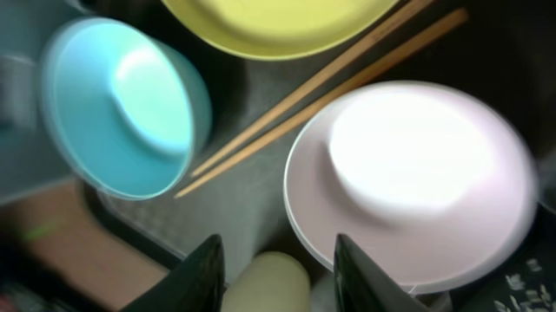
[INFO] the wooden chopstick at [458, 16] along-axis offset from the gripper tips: 0.103 metres
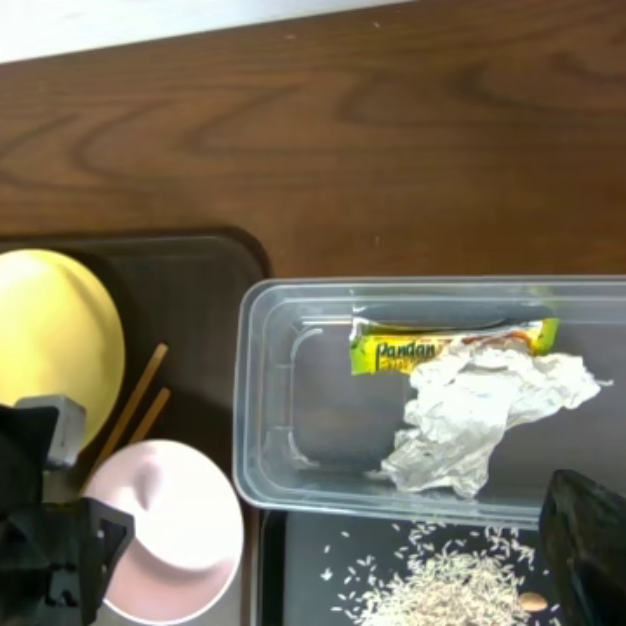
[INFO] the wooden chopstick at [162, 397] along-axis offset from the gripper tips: 0.303 metres
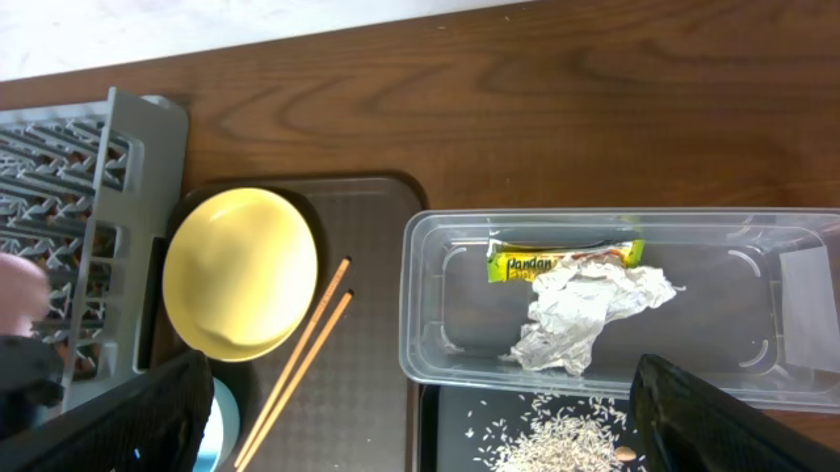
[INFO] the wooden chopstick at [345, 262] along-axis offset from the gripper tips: 0.327 metres
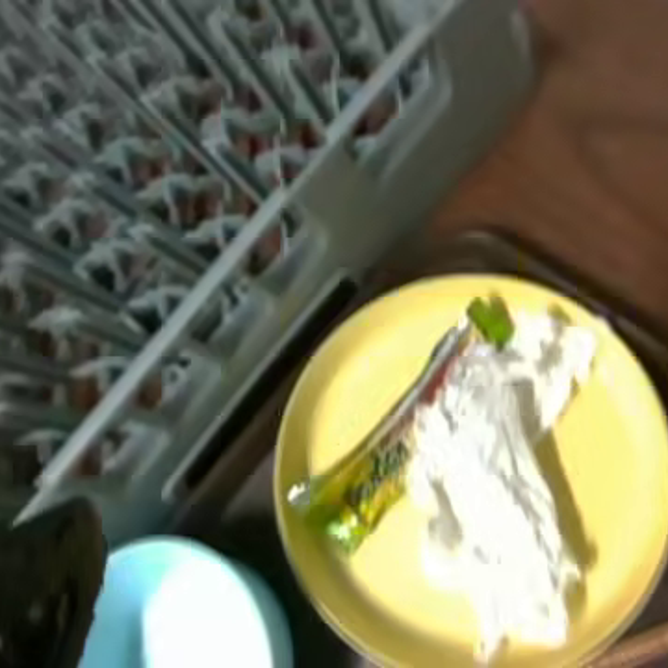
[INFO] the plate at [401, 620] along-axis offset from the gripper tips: 0.130 metres
